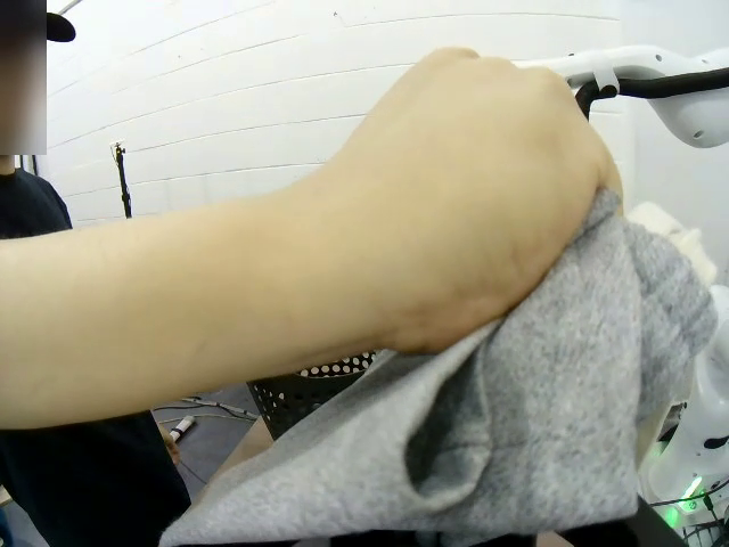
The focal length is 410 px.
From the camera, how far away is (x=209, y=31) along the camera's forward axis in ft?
5.519

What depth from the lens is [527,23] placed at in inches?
53.30

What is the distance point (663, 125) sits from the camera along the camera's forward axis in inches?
50.33

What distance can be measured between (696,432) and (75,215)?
10.483 feet

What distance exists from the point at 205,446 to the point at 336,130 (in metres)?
1.612

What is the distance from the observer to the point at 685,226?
1370 mm

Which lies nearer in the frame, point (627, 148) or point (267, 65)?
point (627, 148)

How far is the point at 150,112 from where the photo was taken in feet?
6.218

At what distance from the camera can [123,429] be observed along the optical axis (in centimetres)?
48.2

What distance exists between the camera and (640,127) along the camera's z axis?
1319mm

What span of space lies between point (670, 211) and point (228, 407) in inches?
92.35

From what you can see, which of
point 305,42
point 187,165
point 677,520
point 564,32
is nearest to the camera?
point 677,520

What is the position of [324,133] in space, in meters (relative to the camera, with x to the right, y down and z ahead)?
(-0.175, -0.632, 1.718)

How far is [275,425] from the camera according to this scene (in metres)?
0.563

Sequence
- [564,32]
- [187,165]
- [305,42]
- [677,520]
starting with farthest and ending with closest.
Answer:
1. [187,165]
2. [305,42]
3. [564,32]
4. [677,520]

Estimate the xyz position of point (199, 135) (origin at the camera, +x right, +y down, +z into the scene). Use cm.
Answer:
(-82.6, -72.3, 187.4)

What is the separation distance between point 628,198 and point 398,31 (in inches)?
46.48

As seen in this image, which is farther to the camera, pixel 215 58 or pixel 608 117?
pixel 215 58

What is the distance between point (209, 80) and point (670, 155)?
6.990 ft

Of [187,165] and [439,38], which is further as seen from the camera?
[187,165]

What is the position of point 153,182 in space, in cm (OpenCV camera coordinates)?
(-116.6, -53.0, 203.2)

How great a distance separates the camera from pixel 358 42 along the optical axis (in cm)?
156.1

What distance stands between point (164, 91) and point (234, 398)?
1706mm
